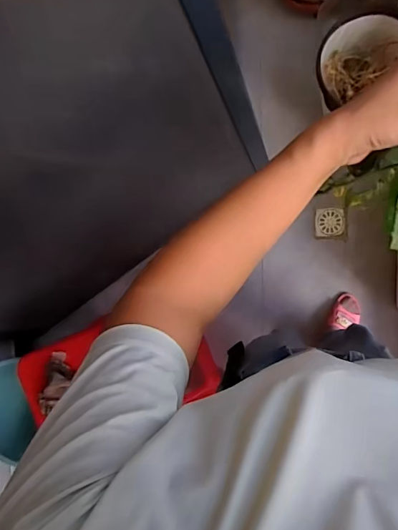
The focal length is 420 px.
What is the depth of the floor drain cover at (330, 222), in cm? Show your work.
Edge pixels: (314, 222), (345, 222)
Real span: about 10.0 cm
Span in pixels = 345 - 314 = 31 px
Depth = focal length * real span / span in pixels = 420 * 10.0 / 31 = 135.5 cm
